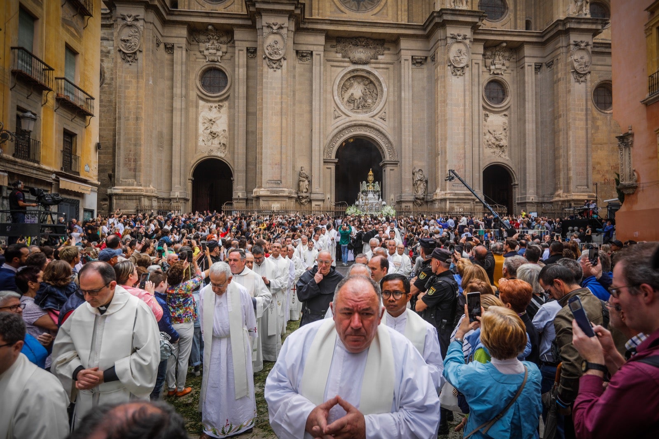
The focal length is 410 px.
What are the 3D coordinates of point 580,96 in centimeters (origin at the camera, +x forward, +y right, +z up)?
(2914, 1779, 867)

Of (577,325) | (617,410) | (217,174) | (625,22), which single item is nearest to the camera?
(617,410)

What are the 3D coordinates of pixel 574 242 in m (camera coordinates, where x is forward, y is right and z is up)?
(8.13, 4.83, -0.45)

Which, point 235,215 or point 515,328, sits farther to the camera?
point 235,215

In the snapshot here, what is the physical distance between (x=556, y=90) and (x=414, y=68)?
10415mm

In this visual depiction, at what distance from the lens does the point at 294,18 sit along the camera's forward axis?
27.6 meters

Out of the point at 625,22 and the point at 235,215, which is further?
the point at 235,215

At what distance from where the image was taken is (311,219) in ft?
72.9

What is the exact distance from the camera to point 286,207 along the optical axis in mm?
26547

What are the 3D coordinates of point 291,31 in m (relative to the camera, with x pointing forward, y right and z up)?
(27.75, -2.57, 12.69)

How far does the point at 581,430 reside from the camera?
2.04 m

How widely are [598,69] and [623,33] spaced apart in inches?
684

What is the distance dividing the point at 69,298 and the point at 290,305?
23.4ft

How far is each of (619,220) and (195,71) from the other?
26.7m

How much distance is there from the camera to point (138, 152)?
84.7 feet

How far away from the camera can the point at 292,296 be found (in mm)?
10852

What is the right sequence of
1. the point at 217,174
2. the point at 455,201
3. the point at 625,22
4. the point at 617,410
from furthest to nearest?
1. the point at 217,174
2. the point at 455,201
3. the point at 625,22
4. the point at 617,410

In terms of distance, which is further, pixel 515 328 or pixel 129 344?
pixel 129 344

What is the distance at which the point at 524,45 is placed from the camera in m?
30.8

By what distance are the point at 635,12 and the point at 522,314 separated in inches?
729

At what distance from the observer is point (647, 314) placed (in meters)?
2.15

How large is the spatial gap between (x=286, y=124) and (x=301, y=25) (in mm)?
7414

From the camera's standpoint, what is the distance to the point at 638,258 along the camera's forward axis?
7.30 ft
